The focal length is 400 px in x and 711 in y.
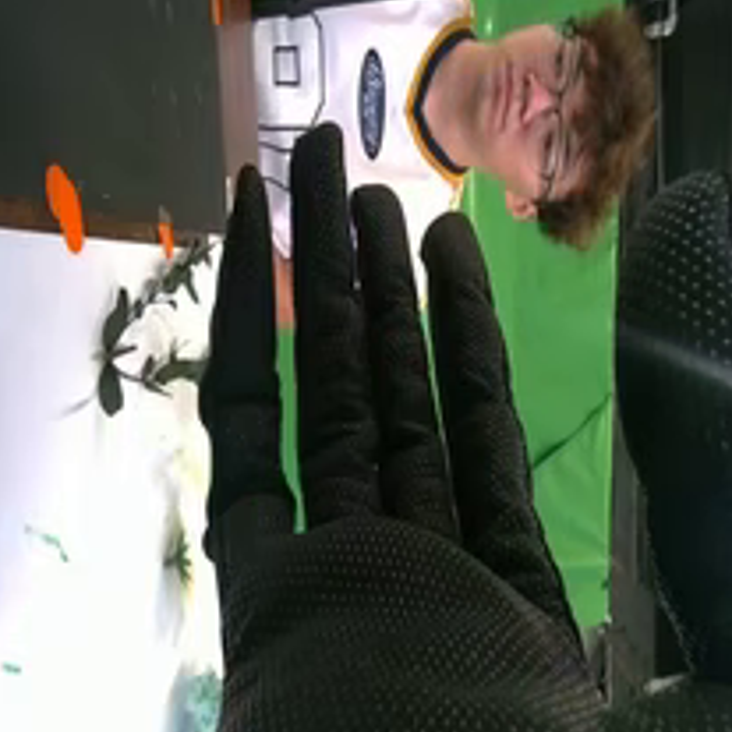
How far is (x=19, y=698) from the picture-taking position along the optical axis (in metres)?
0.141

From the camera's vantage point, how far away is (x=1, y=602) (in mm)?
135

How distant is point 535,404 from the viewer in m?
1.360

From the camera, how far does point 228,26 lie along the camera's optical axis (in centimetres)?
38.5

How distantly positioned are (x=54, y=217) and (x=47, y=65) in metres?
0.035

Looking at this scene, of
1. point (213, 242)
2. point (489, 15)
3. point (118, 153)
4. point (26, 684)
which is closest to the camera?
point (26, 684)

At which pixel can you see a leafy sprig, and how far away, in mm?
[111,390], 191 mm

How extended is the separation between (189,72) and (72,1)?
0.385ft

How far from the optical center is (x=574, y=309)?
1368 mm

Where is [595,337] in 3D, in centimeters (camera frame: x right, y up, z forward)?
(79.9, 5.5, 136.2)

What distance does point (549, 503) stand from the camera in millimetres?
1334

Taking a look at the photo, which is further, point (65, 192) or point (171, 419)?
point (171, 419)

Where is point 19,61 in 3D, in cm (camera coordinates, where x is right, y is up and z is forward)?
(-13.0, 6.4, 15.1)

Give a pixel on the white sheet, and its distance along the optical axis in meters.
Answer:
(44,447), 0.153 meters

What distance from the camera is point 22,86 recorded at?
153 mm

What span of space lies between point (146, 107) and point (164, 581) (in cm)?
15.4

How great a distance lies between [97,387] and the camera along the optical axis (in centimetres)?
18.2

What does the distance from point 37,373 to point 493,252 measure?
1.382 metres

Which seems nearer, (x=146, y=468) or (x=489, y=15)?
(x=146, y=468)
